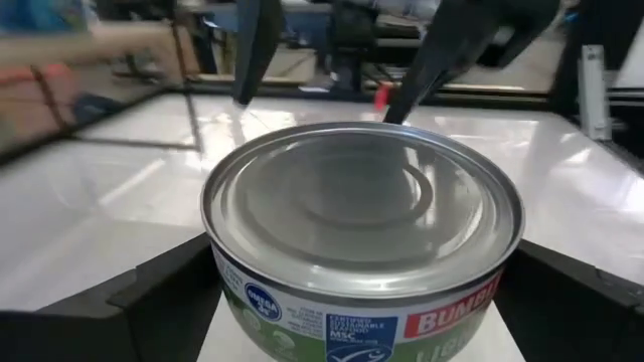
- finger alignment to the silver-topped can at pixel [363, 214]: 0.000 m right, then 0.018 m up
